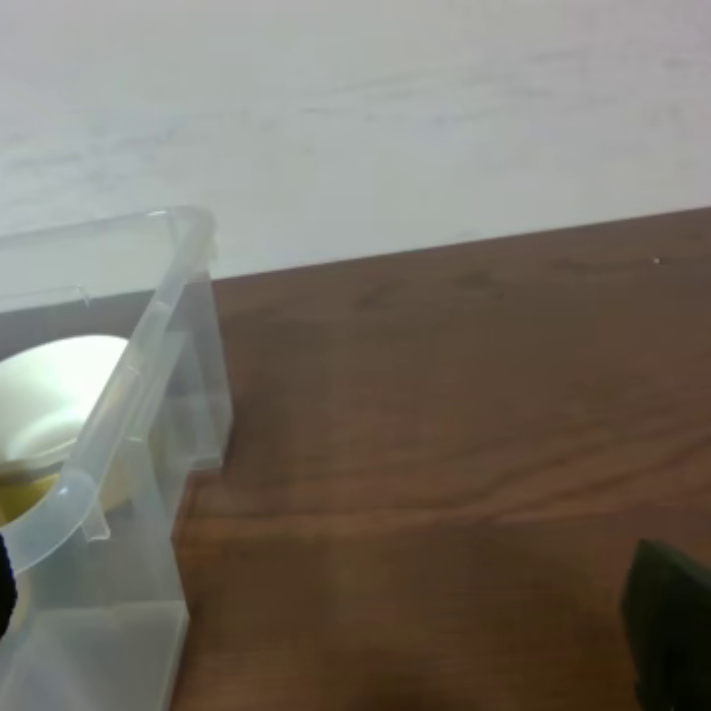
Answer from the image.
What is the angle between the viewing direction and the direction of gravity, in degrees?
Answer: ~58 deg
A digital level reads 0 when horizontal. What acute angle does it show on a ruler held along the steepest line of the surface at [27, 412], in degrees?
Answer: ~83 deg
